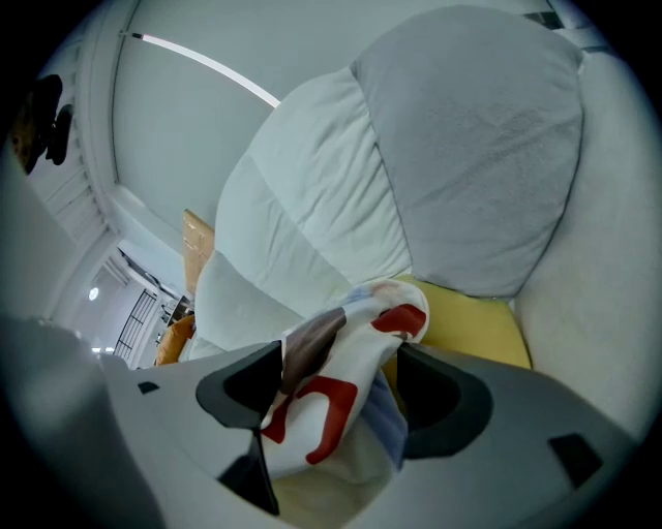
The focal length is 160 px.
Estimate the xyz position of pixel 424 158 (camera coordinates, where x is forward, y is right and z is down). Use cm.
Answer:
(10.6, 8.0, -9.6)

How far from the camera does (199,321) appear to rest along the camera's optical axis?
330 mm

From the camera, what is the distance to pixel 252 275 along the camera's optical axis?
31.1 cm

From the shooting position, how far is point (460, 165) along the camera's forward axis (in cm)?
8.3

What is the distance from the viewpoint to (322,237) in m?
0.231

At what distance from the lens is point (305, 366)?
0.255 ft

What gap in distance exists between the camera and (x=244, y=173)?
0.882 feet

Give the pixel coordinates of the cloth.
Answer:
(340, 340)

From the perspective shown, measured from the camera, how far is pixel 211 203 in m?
1.127

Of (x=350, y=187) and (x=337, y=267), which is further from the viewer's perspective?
(x=337, y=267)

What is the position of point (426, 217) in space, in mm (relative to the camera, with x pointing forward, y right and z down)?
(137, 94, -51)

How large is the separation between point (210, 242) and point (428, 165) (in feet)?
5.102

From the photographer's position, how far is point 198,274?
1.649 meters

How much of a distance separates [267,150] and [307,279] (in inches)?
9.68

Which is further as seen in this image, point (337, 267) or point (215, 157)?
point (215, 157)

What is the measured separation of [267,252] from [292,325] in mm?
162

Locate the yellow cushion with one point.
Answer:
(477, 322)

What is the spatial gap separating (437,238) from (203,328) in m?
0.519

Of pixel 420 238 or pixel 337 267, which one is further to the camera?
pixel 337 267
